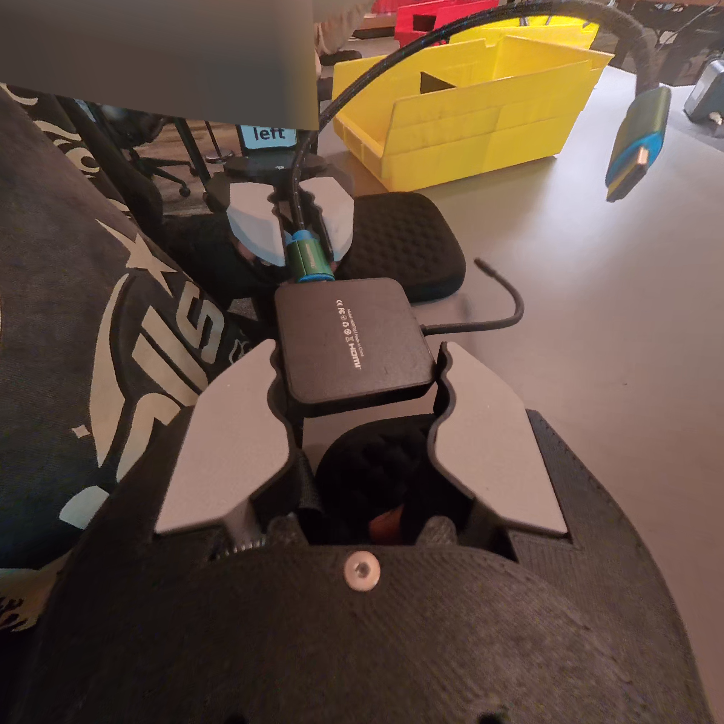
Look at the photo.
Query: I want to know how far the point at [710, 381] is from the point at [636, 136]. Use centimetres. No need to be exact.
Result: It's about 20 cm.
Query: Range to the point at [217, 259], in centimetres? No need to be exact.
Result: 32 cm, roughly.
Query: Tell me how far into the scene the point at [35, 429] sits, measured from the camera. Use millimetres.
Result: Approximately 138 mm.
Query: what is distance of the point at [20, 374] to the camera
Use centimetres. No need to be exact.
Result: Roughly 14 cm.
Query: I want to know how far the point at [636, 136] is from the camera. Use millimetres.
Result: Roughly 104 mm.
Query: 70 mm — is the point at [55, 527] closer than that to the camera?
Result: no
